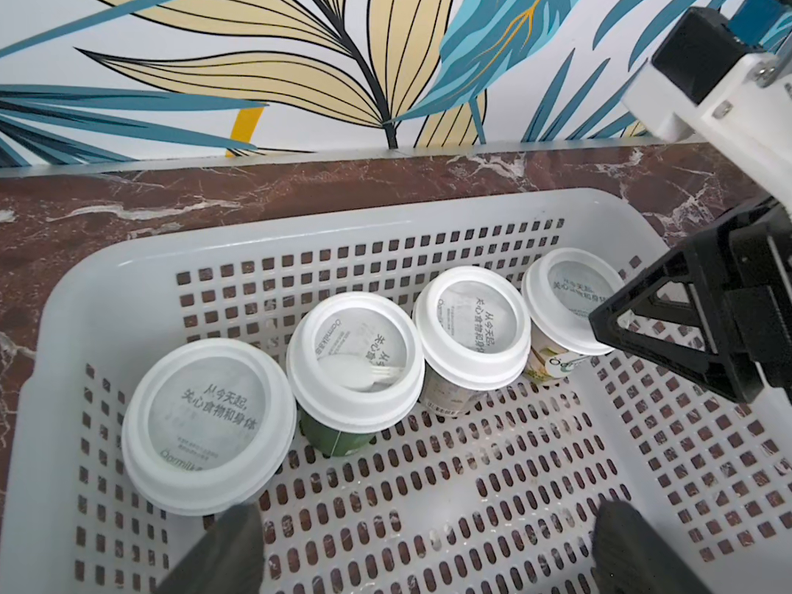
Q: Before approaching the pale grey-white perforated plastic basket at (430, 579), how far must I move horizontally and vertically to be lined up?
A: 0.1 inches right and 7.4 inches down should do it.
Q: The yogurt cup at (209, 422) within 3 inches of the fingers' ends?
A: no
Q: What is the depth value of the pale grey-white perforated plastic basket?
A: That's 10.6 inches.
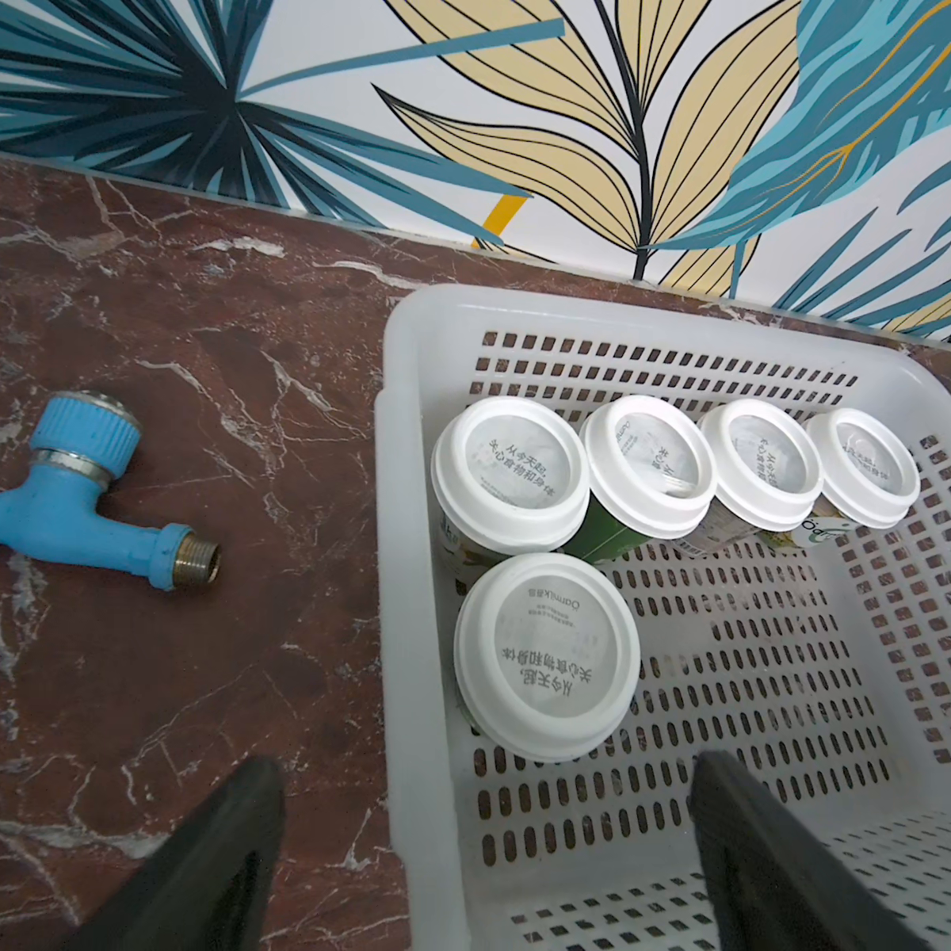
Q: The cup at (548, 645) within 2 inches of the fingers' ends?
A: no
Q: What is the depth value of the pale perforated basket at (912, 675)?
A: That's 12.6 inches.
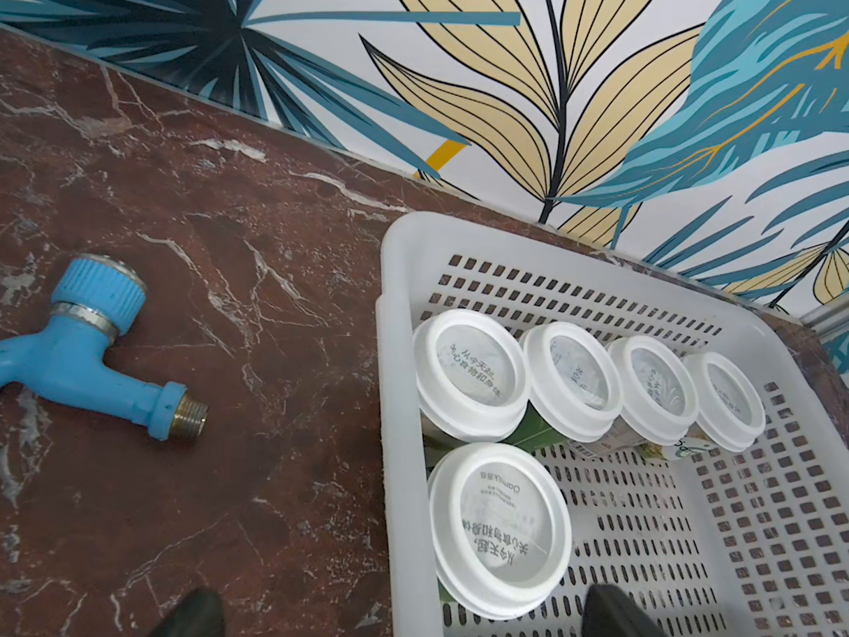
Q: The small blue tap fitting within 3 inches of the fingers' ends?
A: no
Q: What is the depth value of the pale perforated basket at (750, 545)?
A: That's 13.8 inches.
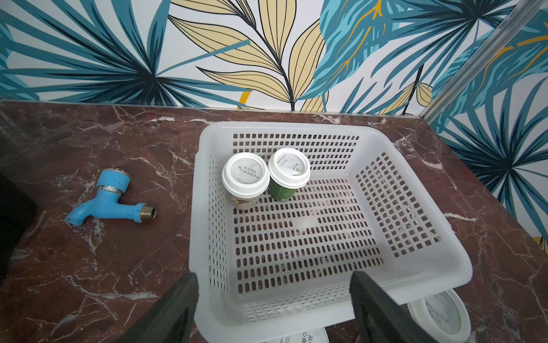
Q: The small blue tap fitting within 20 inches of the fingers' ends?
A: yes
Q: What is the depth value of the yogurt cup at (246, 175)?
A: That's 11.7 inches.
